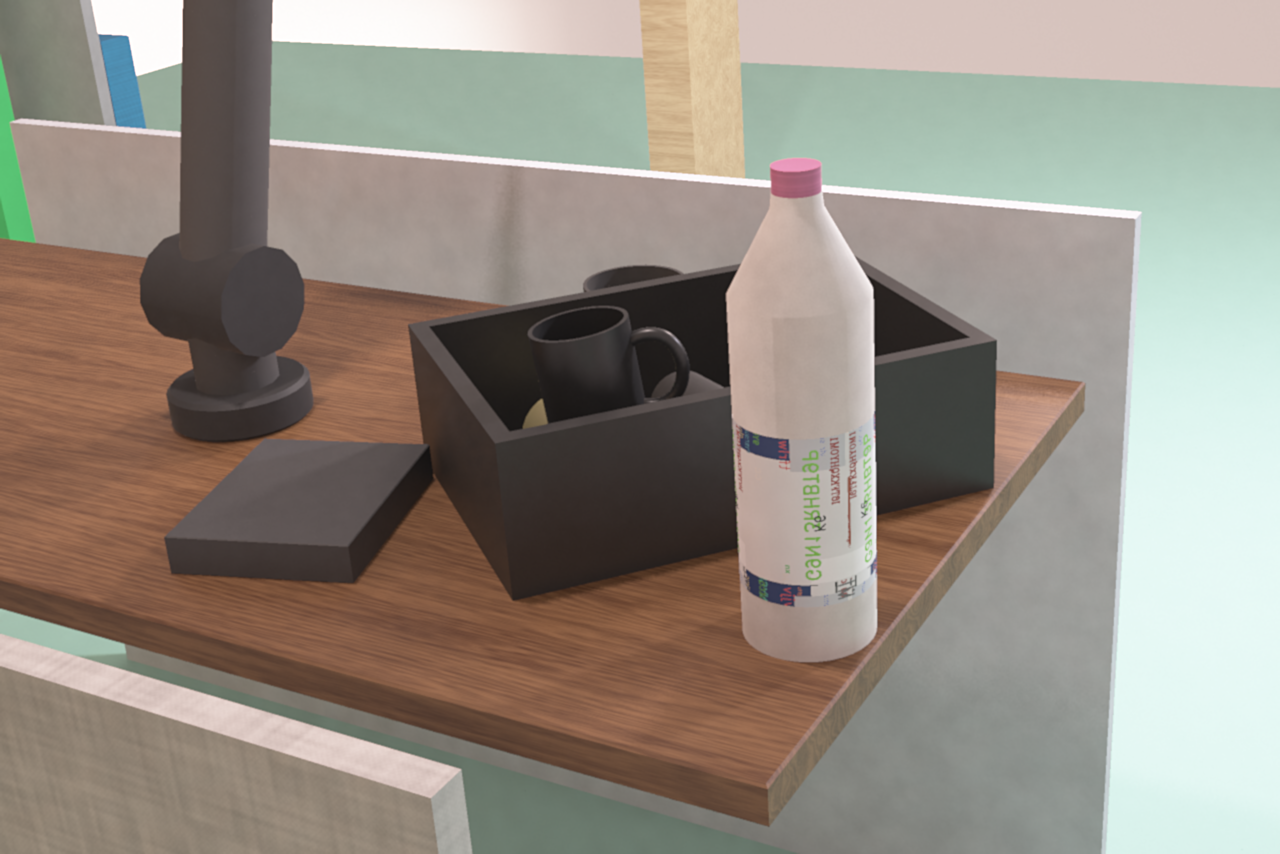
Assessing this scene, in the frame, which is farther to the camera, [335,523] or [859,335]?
[335,523]

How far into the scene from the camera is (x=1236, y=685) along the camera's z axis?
2.22 metres

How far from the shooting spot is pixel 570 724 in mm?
1019

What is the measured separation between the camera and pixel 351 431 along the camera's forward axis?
1.46 meters

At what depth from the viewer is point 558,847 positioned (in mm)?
2007

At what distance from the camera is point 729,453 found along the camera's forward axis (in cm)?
118.0

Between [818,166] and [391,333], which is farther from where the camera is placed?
[391,333]

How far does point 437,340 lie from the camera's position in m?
1.30

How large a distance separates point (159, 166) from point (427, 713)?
1.19 m

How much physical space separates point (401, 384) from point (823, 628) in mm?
617

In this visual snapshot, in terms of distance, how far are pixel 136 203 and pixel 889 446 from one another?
1.23m

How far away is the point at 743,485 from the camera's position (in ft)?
3.42

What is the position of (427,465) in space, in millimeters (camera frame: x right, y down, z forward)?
(-169, 31, 1339)

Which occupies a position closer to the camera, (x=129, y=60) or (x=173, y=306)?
(x=173, y=306)

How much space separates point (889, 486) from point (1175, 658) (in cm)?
121.9

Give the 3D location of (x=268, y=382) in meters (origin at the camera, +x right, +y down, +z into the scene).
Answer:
(-0.325, -0.039, 1.473)

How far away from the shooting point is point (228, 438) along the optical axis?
1.45 meters

